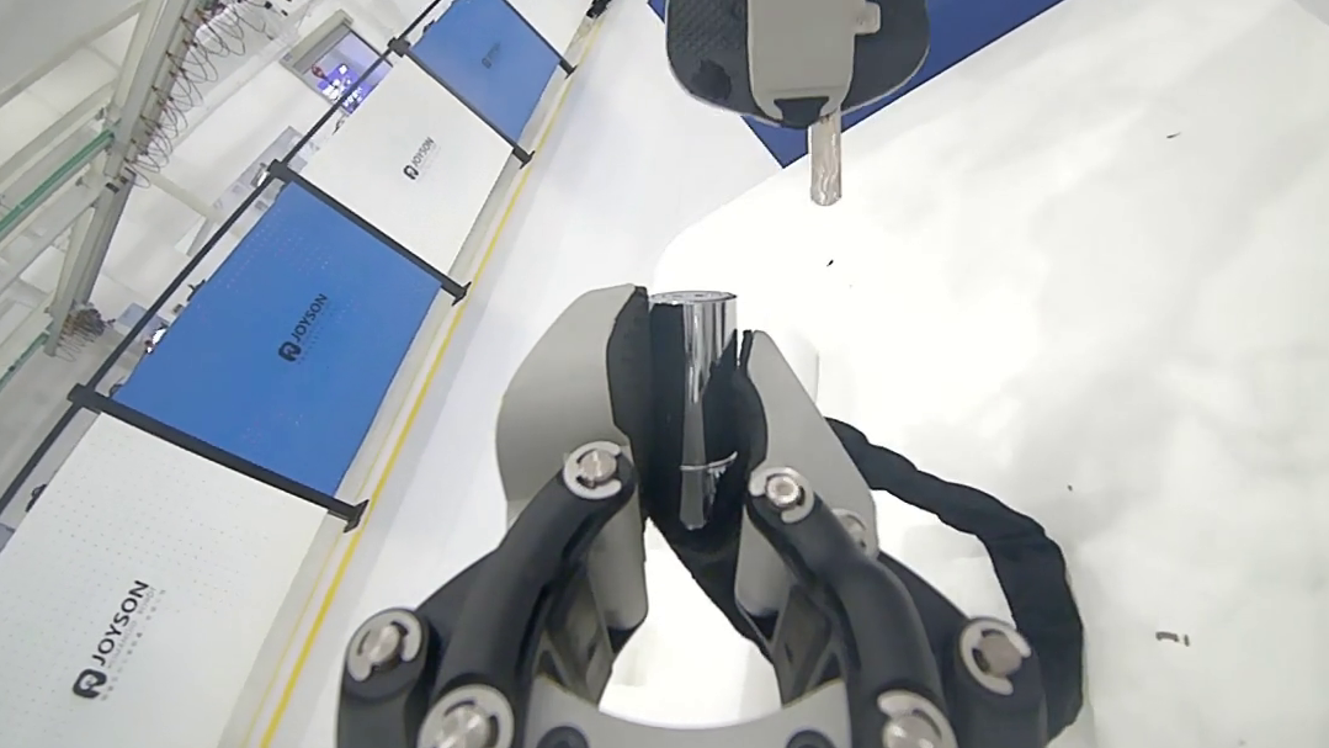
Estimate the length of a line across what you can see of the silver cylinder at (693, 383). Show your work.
Actual size ~ 4.5 cm
Edges: (690, 531), (695, 292)
Size in pixels = sqrt((695 - 690)**2 + (531 - 292)**2) = 239 px
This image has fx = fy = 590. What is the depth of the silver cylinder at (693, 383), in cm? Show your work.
Depth = focal length * actual size / size in pixels = 590 * 4.5 / 239 = 11.1 cm
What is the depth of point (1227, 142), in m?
0.336
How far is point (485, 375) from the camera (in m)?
2.607
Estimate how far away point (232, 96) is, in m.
4.519
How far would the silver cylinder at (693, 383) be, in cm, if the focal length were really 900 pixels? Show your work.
Depth = focal length * actual size / size in pixels = 900 * 4.5 / 239 = 16.9 cm
